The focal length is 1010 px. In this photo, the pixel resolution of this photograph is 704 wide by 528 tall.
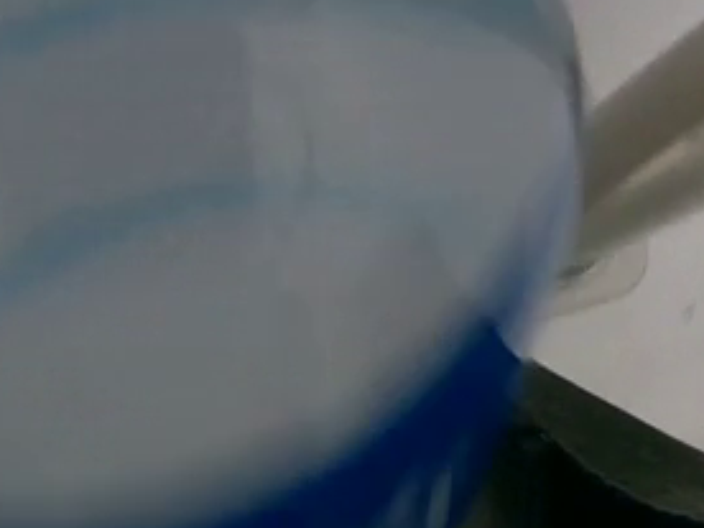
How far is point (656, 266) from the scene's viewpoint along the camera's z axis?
297 mm

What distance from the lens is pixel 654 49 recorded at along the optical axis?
313 mm

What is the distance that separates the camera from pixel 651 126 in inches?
6.43

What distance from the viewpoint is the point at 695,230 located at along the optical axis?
30.2 cm

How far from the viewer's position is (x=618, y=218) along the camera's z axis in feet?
0.625

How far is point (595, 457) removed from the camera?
8.6 cm

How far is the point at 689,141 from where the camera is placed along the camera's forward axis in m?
0.157

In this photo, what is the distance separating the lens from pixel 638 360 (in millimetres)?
289
